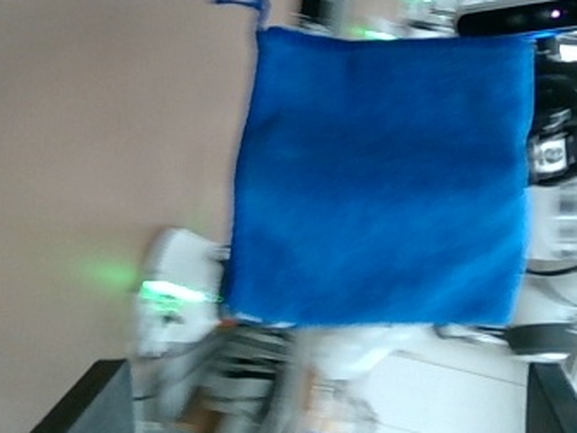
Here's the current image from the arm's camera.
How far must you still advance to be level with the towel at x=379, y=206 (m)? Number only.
0.139
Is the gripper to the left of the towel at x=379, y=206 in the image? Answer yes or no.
yes
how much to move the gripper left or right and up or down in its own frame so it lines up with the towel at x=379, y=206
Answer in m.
right by 0.013 / up by 0.024
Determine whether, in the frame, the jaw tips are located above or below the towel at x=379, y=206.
below
